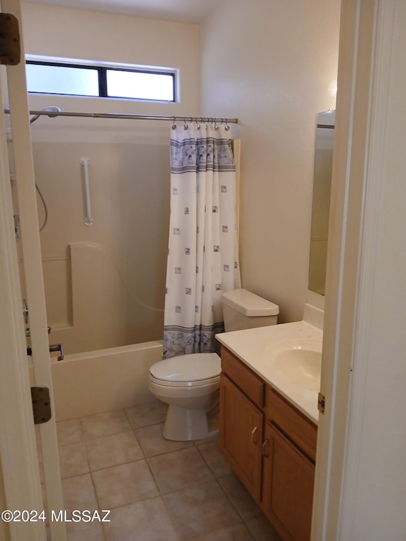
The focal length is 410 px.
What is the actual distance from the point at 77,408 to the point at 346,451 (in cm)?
209

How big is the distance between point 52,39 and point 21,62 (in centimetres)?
250

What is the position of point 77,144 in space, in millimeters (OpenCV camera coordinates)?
(-949, -947, 3119)

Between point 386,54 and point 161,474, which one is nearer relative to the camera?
point 386,54

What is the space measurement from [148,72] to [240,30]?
0.95 m

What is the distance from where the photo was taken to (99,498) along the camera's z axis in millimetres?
2010

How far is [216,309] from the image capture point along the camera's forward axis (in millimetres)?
2768

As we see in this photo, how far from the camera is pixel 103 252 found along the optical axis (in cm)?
330

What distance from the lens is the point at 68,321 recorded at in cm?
330

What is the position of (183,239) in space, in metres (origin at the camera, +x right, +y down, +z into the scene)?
(-0.13, -0.20, 2.65)

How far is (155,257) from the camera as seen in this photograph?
11.5ft

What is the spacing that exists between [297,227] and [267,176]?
420 mm

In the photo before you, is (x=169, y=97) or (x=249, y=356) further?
(x=169, y=97)

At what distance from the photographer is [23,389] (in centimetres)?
84

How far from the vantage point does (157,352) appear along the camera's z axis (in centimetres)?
284

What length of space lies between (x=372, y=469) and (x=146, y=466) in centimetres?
148

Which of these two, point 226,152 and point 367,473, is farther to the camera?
point 226,152

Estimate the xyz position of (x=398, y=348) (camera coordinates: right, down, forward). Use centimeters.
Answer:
(49, 19, 103)

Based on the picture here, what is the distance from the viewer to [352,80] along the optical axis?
2.88 feet

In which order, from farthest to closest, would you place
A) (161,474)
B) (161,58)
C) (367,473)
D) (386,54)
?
(161,58), (161,474), (367,473), (386,54)

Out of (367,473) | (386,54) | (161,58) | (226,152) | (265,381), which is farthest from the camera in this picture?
(161,58)

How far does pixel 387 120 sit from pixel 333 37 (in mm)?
1191

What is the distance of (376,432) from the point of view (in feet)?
3.45
